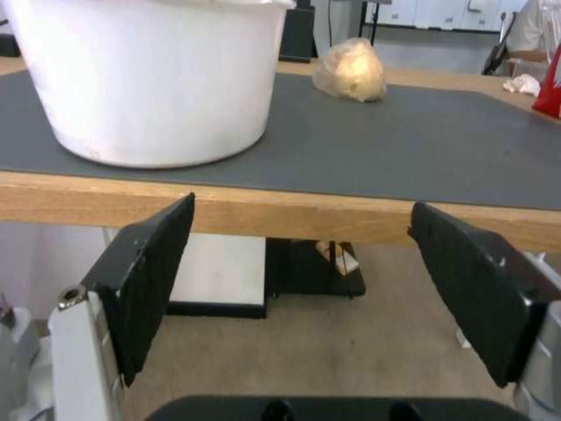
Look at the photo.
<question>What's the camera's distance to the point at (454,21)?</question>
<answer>Maybe 2607 mm.</answer>
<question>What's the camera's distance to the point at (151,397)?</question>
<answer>Maybe 909 mm.</answer>
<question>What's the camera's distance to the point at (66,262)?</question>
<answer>Maybe 1009 mm.</answer>
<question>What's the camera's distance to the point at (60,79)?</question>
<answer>Maybe 193 mm.</answer>
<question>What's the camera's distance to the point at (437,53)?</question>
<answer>Maybe 2863 mm.</answer>
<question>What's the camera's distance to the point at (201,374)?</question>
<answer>Maybe 978 mm.</answer>
